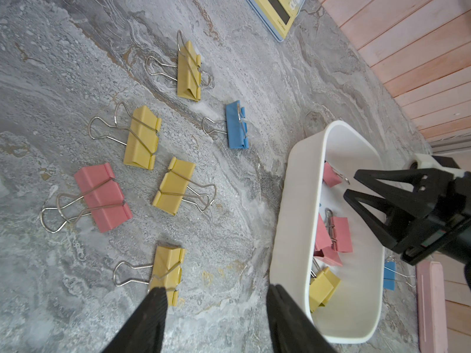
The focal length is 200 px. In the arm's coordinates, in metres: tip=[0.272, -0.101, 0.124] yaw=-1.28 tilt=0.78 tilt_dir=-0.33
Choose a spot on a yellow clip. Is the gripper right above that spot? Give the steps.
Yellow clip: at (169, 256)
Going straight down, the gripper lands at: (163, 254)
Gap right in the image ~ 0.004 m
Gap up in the image ~ -0.001 m
Image right, in the arm's axes = (cos(yaw), sin(yaw)) = (cos(-1.28), sin(-1.28)) = (0.287, -0.958)
Image up, in the arm's axes = (-sin(yaw), cos(yaw)) = (0.958, 0.287)
Move = gap right * image right + gap up * image up = 0.004 * (0.287, -0.958) + (-0.001) * (0.958, 0.287) = (0.000, -0.004) m
Goal = tip + move = (0.272, -0.101) + (0.000, -0.004) = (0.272, -0.105) m
Distance to move = sqrt(0.000**2 + (-0.004)**2) = 0.004 m
Lined up (within 0.02 m)? 0.004 < 0.02, so yes
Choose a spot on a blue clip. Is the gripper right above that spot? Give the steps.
Blue clip: at (238, 141)
Going straight down, the gripper lands at: (163, 254)
Gap right in the image ~ 0.082 m
Gap up in the image ~ 0.111 m
Image right, in the arm's axes = (cos(yaw), sin(yaw)) = (cos(-1.28), sin(-1.28)) = (0.287, -0.958)
Image up, in the arm's axes = (-sin(yaw), cos(yaw)) = (0.958, 0.287)
Move = gap right * image right + gap up * image up = 0.082 * (0.287, -0.958) + 0.111 * (0.958, 0.287) = (0.130, -0.047) m
Goal = tip + move = (0.272, -0.101) + (0.130, -0.047) = (0.402, -0.148) m
Distance to move = sqrt(0.130**2 + (-0.047)**2) = 0.138 m
Lined up (within 0.02 m)? 0.138 >= 0.02, so no
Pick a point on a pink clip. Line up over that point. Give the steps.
Pink clip: at (93, 175)
Going straight down, the gripper lands at: (163, 254)
Gap right in the image ~ -0.059 m
Gap up in the image ~ 0.062 m
Image right, in the arm's axes = (cos(yaw), sin(yaw)) = (cos(-1.28), sin(-1.28)) = (0.287, -0.958)
Image up, in the arm's axes = (-sin(yaw), cos(yaw)) = (0.958, 0.287)
Move = gap right * image right + gap up * image up = -0.059 * (0.287, -0.958) + 0.062 * (0.958, 0.287) = (0.042, 0.074) m
Goal = tip + move = (0.272, -0.101) + (0.042, 0.074) = (0.314, -0.027) m
Distance to move = sqrt(0.042**2 + 0.074**2) = 0.085 m
Lined up already (within 0.02 m)? 0.085 >= 0.02, so no
